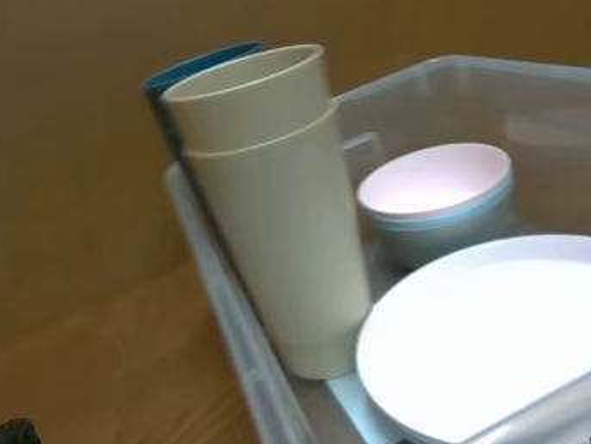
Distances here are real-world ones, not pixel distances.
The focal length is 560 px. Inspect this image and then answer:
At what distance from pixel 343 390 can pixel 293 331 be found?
52 millimetres

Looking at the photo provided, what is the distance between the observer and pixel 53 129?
0.552 meters

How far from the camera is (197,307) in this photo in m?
0.529

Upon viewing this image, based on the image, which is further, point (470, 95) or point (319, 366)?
point (470, 95)

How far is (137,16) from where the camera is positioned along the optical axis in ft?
1.799

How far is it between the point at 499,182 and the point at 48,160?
16.60 inches

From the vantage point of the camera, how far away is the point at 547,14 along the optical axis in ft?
2.304

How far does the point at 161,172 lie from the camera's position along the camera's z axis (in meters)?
0.598

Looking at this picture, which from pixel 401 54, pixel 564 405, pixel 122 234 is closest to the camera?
pixel 564 405

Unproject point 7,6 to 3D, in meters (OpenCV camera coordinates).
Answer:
(-0.254, -0.190, 0.511)

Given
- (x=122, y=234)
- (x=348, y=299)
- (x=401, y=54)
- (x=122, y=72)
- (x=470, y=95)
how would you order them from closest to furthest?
1. (x=348, y=299)
2. (x=470, y=95)
3. (x=122, y=72)
4. (x=122, y=234)
5. (x=401, y=54)

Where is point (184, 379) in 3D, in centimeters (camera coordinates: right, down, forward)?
(-8.6, 12.3, 43.0)

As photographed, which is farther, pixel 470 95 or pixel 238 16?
pixel 238 16

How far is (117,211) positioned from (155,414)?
0.839 ft

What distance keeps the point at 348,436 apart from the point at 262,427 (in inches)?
6.88

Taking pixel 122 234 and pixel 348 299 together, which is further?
pixel 122 234

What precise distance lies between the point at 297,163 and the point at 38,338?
0.421 metres

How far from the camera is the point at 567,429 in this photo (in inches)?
5.13

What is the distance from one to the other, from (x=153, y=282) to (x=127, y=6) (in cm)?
27.8

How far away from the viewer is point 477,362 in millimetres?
311

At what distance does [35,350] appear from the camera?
22.01 inches

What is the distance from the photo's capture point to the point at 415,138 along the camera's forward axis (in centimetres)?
50.9

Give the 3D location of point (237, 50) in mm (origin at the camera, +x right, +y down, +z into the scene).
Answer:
(-41, -122, 408)
